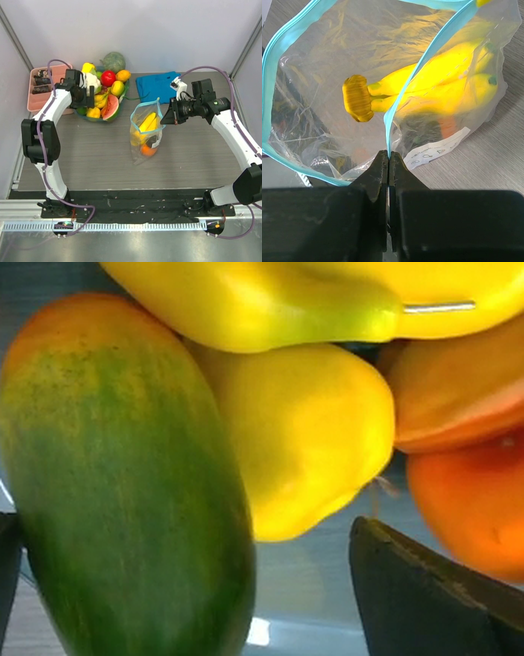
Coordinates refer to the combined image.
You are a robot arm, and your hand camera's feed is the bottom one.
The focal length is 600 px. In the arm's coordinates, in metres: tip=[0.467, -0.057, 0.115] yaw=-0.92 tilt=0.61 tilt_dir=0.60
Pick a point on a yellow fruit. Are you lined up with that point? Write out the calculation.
Yellow fruit: at (302, 437)
Spot straight below the gripper: (183, 528)
Gap right in the image ≈ 0.036 m
Gap up in the image ≈ 0.017 m
Image right, in the arm's axes = (cos(yaw), sin(yaw)) = (cos(-0.92), sin(-0.92)) = (0.606, -0.796)
Image up, in the arm's axes = (-sin(yaw), cos(yaw)) = (0.796, 0.606)
Move = gap right × image right + gap up × image up = 0.036 × (0.606, -0.796) + 0.017 × (0.796, 0.606) = (0.035, -0.018) m
Target = tip + move = (0.467, -0.057) + (0.035, -0.018) = (0.502, -0.075) m
Distance to move = √(0.035² + (-0.018)²) = 0.039 m
Lined up (within 0.02 m)? 0.039 ≥ 0.02, so no
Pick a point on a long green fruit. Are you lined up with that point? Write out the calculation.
Long green fruit: at (126, 528)
Spot straight below the gripper: (183, 528)
Gap right in the image ≈ -0.012 m
Gap up in the image ≈ 0.011 m
Image right, in the arm's axes = (cos(yaw), sin(yaw)) = (cos(-0.92), sin(-0.92)) = (0.606, -0.796)
Image up, in the arm's axes = (-sin(yaw), cos(yaw)) = (0.796, 0.606)
Move = gap right × image right + gap up × image up = -0.012 × (0.606, -0.796) + 0.011 × (0.796, 0.606) = (0.001, 0.016) m
Target = tip + move = (0.467, -0.057) + (0.001, 0.016) = (0.468, -0.041) m
Distance to move = √(0.001² + 0.016²) = 0.016 m
Lined up (within 0.02 m)? 0.016 < 0.02, so yes
